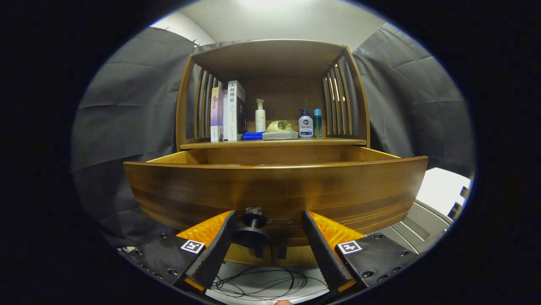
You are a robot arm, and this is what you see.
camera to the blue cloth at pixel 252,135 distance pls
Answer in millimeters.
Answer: 506 millimeters
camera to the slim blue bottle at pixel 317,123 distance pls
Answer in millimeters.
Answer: 564 millimeters
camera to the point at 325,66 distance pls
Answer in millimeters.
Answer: 449 millimeters
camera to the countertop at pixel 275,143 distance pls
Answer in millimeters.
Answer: 328 millimeters
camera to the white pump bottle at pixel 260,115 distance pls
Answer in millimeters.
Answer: 550 millimeters
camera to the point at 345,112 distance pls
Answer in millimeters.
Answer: 431 millimeters
